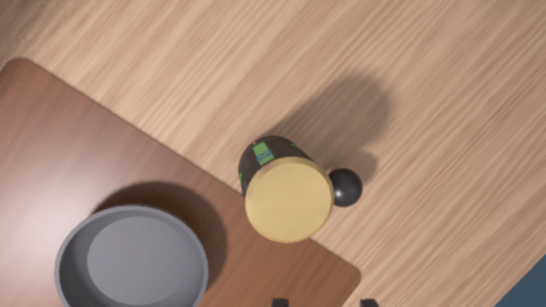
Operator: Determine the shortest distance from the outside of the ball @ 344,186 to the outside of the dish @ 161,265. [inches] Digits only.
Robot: 5
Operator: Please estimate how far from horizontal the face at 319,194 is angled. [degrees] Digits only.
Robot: 0
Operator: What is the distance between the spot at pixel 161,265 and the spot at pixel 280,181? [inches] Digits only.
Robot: 8
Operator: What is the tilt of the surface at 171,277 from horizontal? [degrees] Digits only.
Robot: 0
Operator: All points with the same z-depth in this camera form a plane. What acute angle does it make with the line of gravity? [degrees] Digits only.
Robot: 75
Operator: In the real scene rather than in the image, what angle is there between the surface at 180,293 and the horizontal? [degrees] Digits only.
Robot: 38
